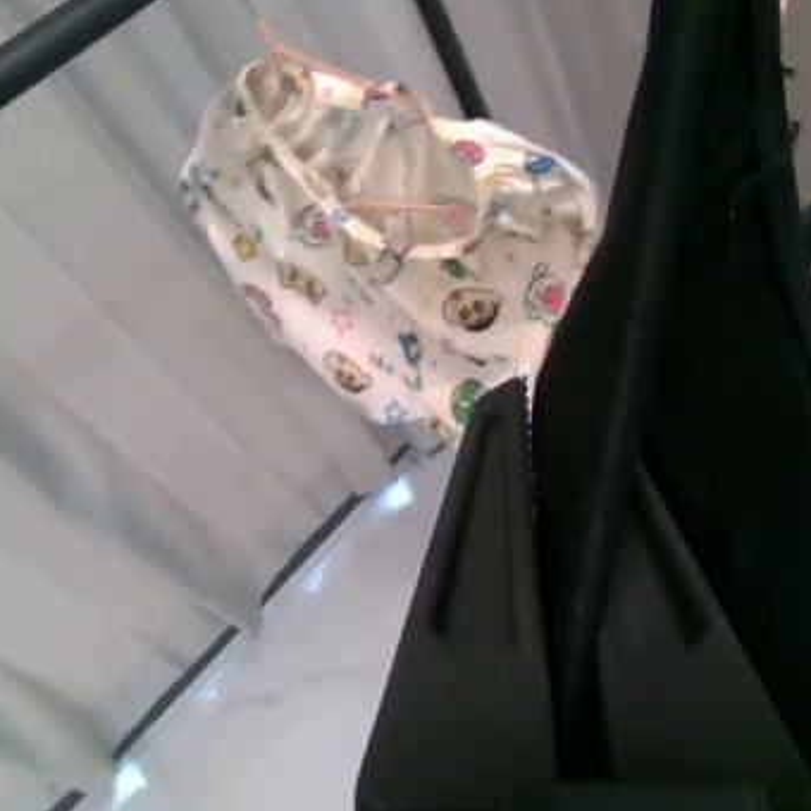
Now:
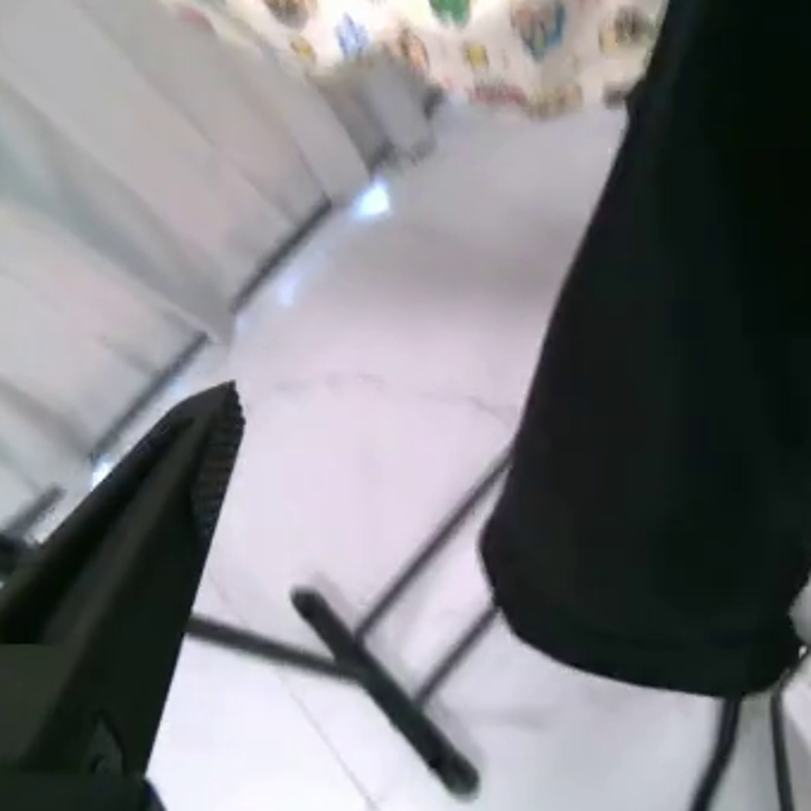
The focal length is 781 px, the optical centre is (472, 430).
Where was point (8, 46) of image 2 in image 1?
[85, 390]
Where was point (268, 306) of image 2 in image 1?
[296, 593]
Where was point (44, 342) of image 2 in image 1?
[82, 641]
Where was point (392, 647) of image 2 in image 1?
out of view
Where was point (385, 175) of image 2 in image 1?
[405, 470]
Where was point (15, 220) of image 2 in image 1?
[71, 533]
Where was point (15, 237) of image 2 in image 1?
[69, 547]
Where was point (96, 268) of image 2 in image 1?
[139, 570]
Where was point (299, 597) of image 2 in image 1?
out of view
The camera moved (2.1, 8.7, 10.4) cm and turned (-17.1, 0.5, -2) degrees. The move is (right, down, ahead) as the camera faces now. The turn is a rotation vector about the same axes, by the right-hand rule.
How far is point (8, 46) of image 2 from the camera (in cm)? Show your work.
In image 1: (85, 390)
Lens distortion: too large to triangulate
Depth ≈ 110.3 cm
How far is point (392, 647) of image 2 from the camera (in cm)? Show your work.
In image 1: out of view, so can't triangulate
Depth ≈ 114.9 cm
